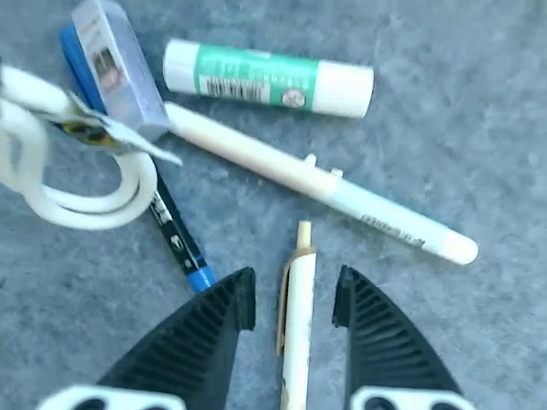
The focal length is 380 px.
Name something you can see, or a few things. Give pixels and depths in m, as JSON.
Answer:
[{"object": "white pen", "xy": [298, 334], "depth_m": 0.159}]

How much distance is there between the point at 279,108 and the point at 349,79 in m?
0.033

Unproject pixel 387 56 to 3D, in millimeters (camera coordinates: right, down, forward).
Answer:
(45, -65, 168)

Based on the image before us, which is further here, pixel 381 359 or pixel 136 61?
pixel 136 61

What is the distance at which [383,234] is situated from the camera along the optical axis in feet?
0.546

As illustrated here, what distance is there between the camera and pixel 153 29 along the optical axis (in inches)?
6.62

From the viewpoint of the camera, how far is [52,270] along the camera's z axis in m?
0.167

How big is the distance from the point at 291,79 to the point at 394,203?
0.064 metres

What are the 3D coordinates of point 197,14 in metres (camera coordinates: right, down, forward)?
(-0.037, -0.083, 0.168)

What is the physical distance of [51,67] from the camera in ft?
0.551

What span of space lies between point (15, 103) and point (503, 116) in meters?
0.177

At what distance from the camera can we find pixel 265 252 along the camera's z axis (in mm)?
167

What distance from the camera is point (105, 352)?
0.548 ft

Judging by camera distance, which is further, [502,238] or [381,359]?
[502,238]

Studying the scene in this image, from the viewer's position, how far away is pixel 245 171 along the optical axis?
0.167 m

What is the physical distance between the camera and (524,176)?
6.56 inches

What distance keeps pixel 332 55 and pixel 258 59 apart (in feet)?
0.123
